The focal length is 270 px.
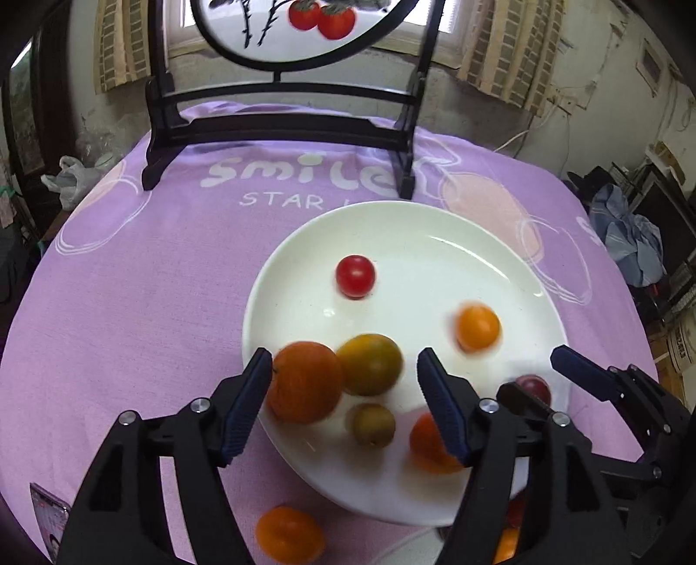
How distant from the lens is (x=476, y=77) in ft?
1.811

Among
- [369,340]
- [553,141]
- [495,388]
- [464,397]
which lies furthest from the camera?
[553,141]

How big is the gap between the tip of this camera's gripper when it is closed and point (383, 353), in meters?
0.026

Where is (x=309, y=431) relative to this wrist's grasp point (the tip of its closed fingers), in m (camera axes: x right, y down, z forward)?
(-0.019, 0.049, 0.007)

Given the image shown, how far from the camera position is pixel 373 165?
1.073ft

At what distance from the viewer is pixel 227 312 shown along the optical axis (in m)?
0.188

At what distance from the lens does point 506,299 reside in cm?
22.0

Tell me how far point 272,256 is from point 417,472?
6.83 inches

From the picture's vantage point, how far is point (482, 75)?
509 mm

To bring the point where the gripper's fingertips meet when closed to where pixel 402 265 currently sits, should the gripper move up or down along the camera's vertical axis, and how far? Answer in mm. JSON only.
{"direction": "up", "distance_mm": 53}

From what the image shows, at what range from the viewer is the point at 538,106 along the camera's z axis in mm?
551

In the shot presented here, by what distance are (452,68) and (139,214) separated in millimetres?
970

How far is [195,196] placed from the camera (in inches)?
10.05

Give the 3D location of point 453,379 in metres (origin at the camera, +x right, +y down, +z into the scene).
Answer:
(0.041, 0.034, 0.089)

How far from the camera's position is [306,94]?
0.755m

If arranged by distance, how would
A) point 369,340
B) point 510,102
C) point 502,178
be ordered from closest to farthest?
point 369,340, point 502,178, point 510,102

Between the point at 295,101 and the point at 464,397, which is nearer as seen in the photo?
the point at 464,397

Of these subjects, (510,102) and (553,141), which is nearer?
(510,102)

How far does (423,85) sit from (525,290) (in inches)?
9.85

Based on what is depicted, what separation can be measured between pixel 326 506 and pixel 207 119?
17.02 inches

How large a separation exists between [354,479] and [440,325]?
13.1 cm

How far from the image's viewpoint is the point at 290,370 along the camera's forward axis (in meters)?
0.122

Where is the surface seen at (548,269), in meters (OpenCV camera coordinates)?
(0.250, -0.021, 0.256)

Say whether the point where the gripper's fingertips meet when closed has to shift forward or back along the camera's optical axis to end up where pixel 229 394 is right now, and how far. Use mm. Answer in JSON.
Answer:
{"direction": "back", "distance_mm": 50}

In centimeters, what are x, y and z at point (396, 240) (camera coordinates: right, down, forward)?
(4.7, -4.2, 23.6)

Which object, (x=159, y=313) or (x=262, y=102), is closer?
(x=159, y=313)

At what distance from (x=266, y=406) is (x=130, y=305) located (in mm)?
157
